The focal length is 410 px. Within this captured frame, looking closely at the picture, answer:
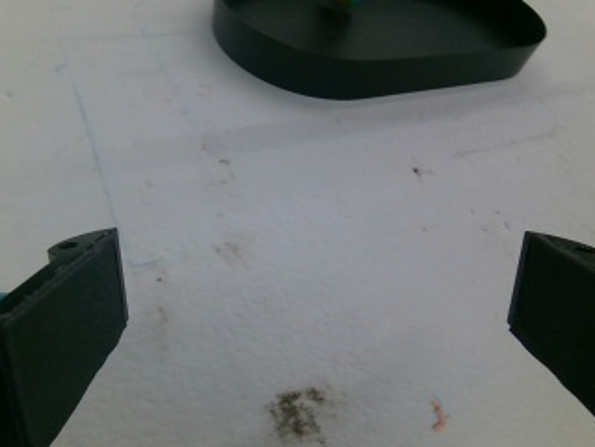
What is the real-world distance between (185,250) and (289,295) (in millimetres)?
50

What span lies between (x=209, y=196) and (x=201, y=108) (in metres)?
0.07

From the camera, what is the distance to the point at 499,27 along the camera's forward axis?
1.329ft

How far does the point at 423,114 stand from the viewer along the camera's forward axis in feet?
0.94

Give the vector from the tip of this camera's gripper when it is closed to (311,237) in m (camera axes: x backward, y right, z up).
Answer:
(-0.084, 0.003, 0.001)

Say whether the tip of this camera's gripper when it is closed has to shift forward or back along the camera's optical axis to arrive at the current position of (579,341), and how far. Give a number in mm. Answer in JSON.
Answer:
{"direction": "back", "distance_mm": 35}

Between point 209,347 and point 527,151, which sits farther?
point 527,151

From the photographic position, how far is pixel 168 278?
16.6cm

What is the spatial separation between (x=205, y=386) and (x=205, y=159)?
0.12 m

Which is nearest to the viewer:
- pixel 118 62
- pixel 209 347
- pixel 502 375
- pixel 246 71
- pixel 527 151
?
pixel 209 347

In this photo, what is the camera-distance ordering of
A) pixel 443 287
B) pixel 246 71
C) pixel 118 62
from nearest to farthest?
pixel 443 287 → pixel 118 62 → pixel 246 71

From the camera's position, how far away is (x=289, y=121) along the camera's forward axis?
0.25 meters

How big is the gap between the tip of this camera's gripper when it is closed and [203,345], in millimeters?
68

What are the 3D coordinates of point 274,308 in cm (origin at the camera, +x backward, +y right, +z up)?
(-17.0, -1.0, -3.6)

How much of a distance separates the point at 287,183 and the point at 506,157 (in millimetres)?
161

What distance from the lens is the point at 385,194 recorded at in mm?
228

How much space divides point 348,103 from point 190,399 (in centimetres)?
20.7

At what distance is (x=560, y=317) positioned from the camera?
0.275 feet

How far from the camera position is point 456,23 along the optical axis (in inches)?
15.49

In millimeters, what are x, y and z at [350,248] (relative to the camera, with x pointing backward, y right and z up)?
(-199, 26, -12)

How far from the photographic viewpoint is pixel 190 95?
24.1 cm

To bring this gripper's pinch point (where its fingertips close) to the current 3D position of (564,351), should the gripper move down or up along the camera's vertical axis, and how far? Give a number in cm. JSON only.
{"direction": "down", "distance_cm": 1.8}

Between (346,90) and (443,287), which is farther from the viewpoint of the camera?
(346,90)

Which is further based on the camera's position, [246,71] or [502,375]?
[246,71]

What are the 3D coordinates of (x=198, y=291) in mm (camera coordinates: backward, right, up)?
(-166, -42, -28)

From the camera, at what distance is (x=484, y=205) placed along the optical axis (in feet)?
0.79

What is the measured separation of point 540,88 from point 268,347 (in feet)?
1.10
